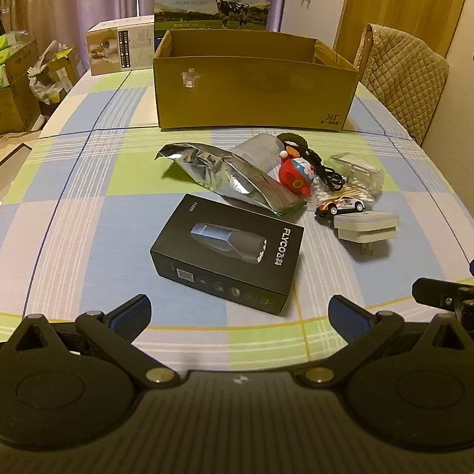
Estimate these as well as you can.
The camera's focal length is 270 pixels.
Which of the two, the cardboard box at (253, 96) or the black flyco box at (228, 253), is physically smaller?

The black flyco box.

Hey, how would you shift the cardboard box at (253, 96) so it ends up where the black flyco box at (228, 253) is? Use the camera's left/right, up/down and forward/back.

3.1 cm left, 23.2 cm down and 15.8 cm back.

